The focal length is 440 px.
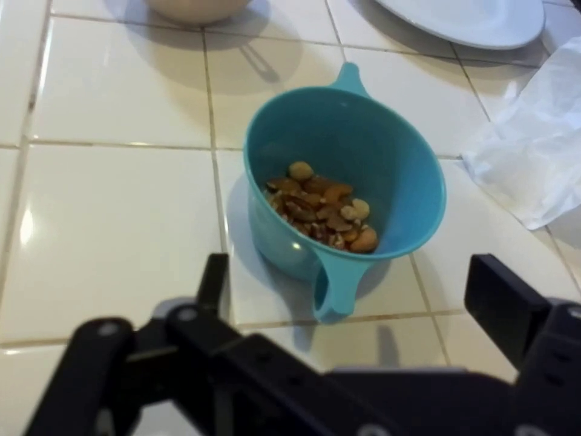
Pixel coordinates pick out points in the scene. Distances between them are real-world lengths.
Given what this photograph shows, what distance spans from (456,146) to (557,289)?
116mm

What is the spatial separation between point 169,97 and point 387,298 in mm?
180

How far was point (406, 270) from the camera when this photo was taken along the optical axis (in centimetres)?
25.8

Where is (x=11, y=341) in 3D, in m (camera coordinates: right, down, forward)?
(-0.118, 0.052, 0.182)

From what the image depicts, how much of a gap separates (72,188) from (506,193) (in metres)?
0.28

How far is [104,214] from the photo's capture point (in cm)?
22.4

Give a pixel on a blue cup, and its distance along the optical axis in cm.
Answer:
(406, 175), 23.2 cm

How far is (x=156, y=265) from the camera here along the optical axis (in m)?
0.22

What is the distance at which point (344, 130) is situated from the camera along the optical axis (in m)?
0.24

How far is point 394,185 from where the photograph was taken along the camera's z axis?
0.24 metres

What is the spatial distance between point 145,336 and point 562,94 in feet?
1.22

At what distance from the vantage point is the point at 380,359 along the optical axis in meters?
0.23

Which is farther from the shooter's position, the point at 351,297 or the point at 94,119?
the point at 94,119

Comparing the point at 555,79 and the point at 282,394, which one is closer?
the point at 282,394

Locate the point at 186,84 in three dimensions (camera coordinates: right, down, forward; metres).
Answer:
(-0.069, -0.088, 0.290)

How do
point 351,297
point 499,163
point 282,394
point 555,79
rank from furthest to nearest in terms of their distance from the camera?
point 555,79 > point 499,163 > point 351,297 > point 282,394

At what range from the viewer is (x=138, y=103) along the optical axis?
0.27 metres

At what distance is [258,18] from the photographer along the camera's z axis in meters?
0.35
